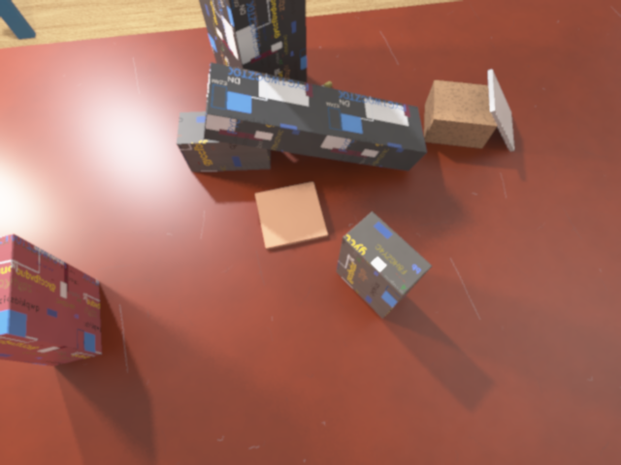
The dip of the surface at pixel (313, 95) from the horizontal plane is 19 deg.
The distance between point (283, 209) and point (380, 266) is 17 centimetres.
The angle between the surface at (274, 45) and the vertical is 0 deg.
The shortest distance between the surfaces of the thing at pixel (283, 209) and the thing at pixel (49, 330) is 19 centimetres.
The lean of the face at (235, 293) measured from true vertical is 90 deg.
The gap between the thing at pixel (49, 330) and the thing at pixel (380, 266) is 26 centimetres.
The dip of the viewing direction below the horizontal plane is 66 deg.
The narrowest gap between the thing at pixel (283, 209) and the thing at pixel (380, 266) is 4 centimetres.
